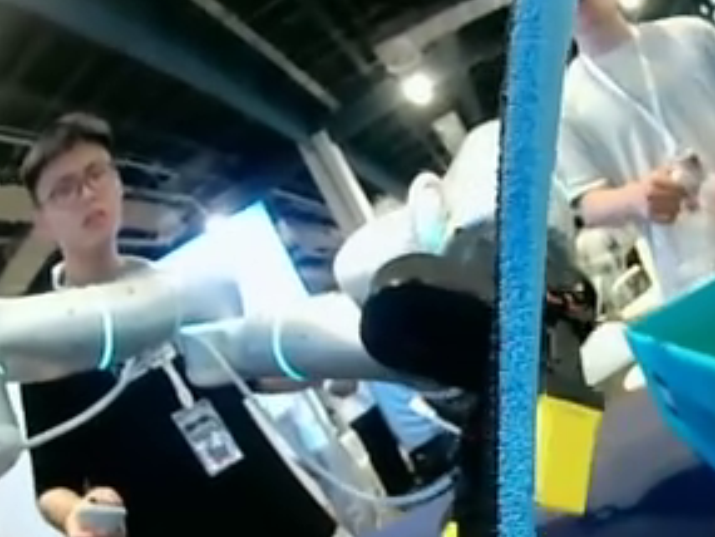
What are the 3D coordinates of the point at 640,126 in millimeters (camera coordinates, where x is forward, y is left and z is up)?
(1013, -586, 339)

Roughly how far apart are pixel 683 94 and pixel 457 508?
1085mm

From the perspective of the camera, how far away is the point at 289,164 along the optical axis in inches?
270.20

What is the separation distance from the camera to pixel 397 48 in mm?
6114

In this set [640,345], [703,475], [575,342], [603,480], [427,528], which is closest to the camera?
[575,342]

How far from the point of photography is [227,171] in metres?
6.71

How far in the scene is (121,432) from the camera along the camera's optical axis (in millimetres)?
810

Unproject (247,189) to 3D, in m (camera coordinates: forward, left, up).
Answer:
(6.740, 1.458, 1.045)

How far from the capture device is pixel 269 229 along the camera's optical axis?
208.7 cm

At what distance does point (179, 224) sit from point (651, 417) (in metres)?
6.32

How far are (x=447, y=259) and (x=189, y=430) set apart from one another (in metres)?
0.74

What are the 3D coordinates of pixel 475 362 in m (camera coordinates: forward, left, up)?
(0.278, -0.064, -0.051)

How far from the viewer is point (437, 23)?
587.1 centimetres

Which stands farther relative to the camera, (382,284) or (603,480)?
(603,480)

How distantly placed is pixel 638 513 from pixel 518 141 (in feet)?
1.58

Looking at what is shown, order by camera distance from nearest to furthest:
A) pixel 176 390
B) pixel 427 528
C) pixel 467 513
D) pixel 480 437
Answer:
pixel 467 513, pixel 480 437, pixel 427 528, pixel 176 390

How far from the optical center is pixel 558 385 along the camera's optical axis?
7.25 inches

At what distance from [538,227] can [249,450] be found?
950 millimetres

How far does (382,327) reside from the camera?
280mm

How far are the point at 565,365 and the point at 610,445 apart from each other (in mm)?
526

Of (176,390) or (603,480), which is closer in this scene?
(603,480)

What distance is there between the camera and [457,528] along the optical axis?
242 millimetres

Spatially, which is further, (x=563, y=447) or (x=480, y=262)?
(x=480, y=262)
